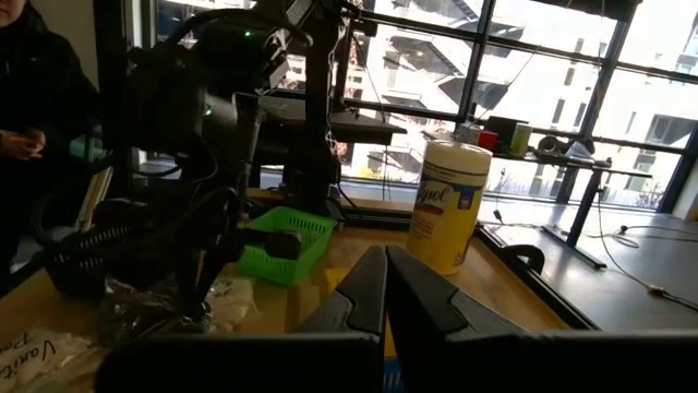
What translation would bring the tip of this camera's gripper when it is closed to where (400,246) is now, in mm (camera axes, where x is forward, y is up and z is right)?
(563, -74, 74)

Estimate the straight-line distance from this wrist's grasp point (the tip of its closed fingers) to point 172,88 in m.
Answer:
0.217

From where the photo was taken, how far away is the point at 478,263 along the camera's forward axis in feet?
2.127

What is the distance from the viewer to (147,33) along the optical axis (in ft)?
9.645

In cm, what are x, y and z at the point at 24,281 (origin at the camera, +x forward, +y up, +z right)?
(42.2, -10.1, -39.9)

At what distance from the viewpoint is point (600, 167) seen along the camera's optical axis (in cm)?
250.0

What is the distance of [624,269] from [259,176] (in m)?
2.844

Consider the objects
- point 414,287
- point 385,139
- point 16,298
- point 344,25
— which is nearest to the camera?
point 414,287

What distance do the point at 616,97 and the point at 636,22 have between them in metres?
0.665

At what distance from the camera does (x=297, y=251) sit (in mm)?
331

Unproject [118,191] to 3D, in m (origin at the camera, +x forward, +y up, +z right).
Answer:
(0.623, 0.010, -0.422)

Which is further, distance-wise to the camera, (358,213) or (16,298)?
(358,213)

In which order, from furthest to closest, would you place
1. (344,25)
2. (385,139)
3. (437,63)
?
(437,63) > (385,139) > (344,25)

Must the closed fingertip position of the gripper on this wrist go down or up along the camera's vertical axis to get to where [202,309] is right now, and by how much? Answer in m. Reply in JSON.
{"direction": "down", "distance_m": 0.091}

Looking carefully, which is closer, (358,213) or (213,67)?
(213,67)

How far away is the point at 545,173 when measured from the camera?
3530 millimetres

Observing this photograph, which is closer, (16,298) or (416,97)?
(16,298)

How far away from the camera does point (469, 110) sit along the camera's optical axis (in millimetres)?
3485

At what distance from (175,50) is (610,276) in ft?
10.058

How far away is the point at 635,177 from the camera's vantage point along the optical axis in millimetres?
3550

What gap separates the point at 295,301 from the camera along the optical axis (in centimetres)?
46.7

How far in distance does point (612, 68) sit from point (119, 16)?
4091 millimetres

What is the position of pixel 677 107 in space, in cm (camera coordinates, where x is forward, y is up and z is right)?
(342.2, 87.4, 313.4)

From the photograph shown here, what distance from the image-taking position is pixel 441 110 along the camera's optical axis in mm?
3483

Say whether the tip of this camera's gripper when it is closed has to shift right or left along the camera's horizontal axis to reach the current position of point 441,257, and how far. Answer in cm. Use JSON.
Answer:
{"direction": "right", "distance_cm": 12.9}

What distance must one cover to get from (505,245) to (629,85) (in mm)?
3762

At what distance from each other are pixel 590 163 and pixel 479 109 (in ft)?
4.253
